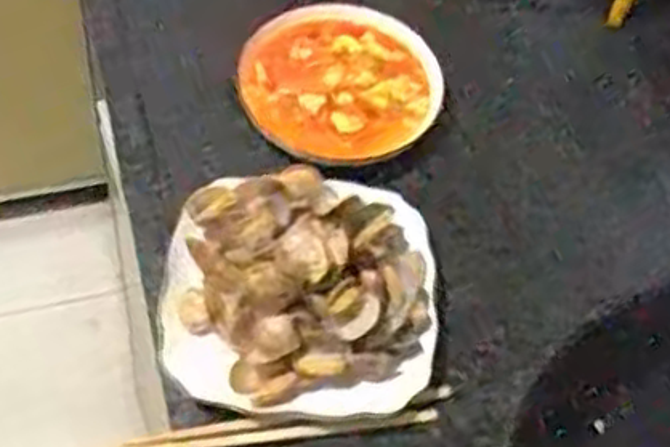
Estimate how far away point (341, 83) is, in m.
0.855
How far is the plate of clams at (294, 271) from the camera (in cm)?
74.0
